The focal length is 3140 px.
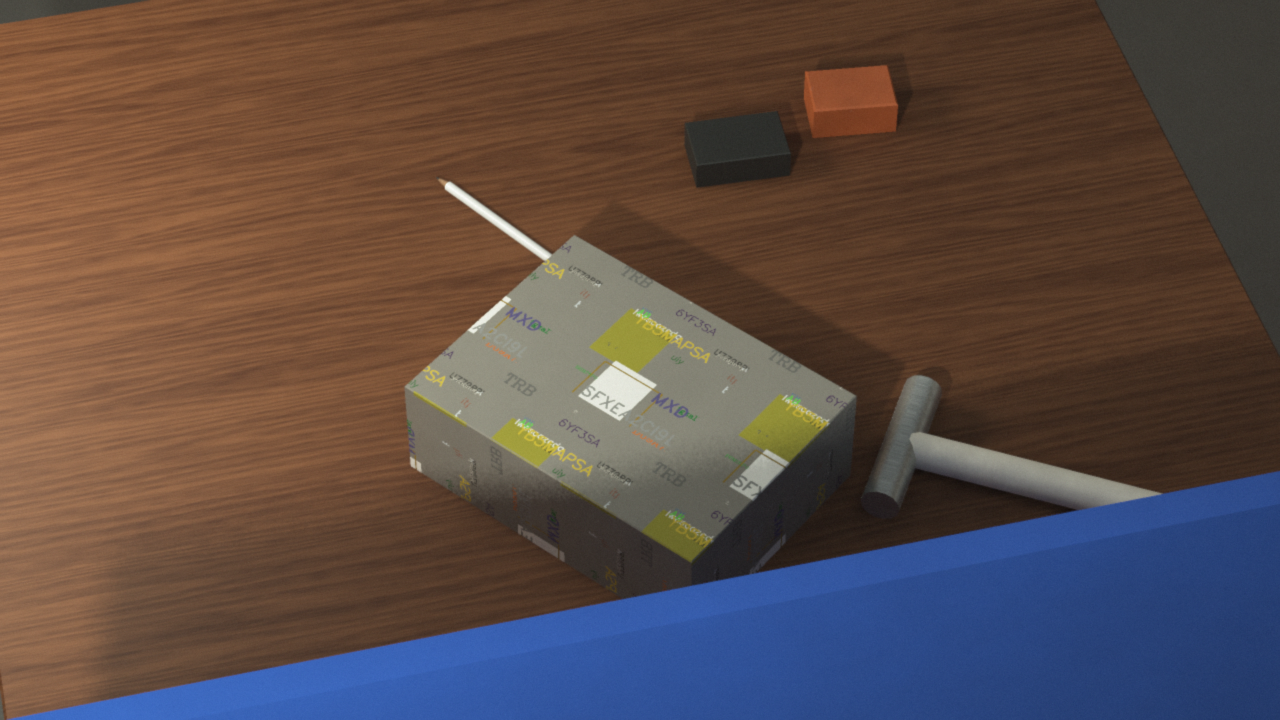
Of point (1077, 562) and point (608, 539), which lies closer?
point (1077, 562)

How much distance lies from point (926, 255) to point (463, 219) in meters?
0.339

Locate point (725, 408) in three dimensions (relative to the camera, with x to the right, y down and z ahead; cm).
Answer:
(5.6, 3.2, 206.9)

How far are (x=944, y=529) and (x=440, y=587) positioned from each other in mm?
340

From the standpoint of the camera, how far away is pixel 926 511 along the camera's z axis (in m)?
2.118

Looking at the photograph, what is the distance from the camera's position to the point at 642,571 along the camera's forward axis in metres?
2.029

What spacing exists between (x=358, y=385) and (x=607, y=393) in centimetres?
21.0

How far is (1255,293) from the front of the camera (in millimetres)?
3482

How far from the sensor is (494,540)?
210.1 cm

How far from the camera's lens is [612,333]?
211.4 cm

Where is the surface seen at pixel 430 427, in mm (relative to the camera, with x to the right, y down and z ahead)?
(-140, 45, 2093)

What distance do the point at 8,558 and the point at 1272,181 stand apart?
1.925 metres

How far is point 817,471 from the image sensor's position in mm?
2085

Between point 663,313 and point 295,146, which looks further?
point 295,146

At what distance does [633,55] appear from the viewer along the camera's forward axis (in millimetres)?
2422

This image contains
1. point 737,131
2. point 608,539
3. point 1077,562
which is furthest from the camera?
point 737,131

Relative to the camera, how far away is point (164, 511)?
2117mm
